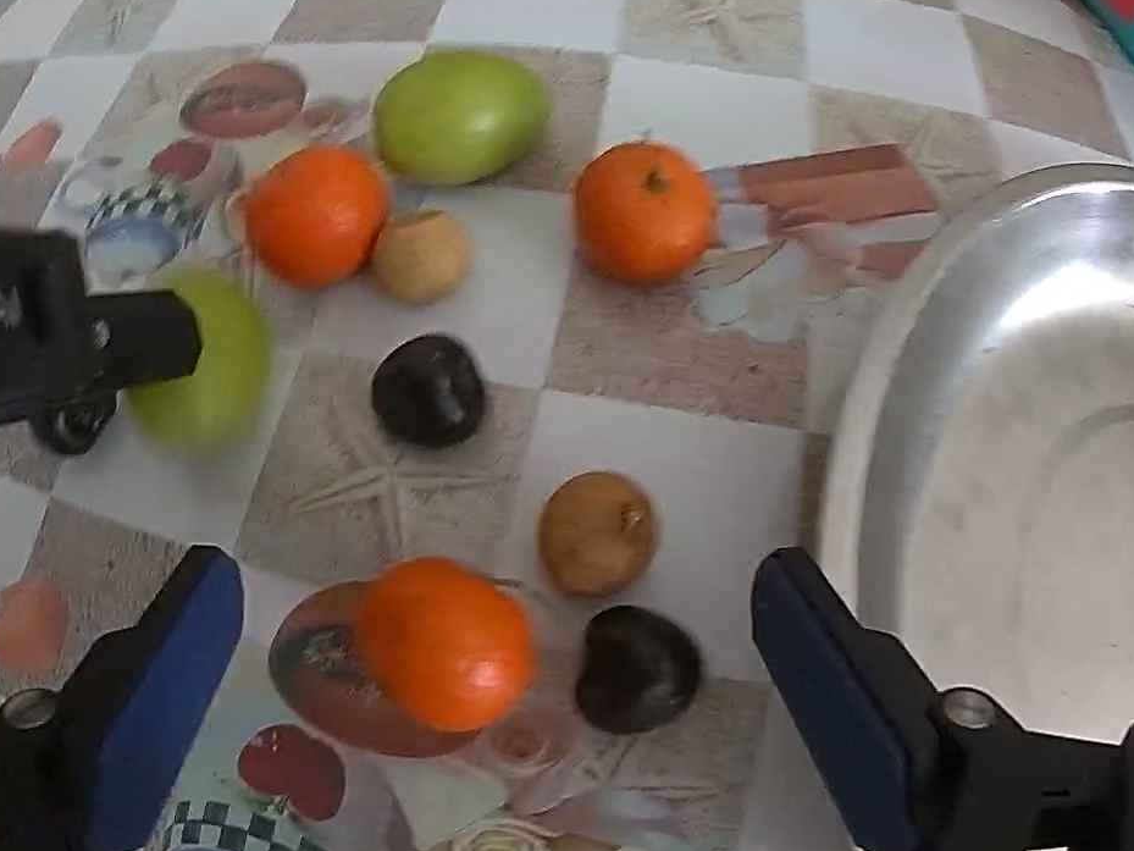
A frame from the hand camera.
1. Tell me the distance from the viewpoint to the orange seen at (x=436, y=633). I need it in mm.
approx. 132 mm
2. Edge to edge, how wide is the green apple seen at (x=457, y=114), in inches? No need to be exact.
approx. 2 in
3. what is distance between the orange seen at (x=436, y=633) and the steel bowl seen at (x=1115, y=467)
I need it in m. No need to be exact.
approx. 0.18 m
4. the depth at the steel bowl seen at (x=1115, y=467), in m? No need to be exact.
approx. 0.15 m
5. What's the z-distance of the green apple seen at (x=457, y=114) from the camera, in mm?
approx. 195 mm
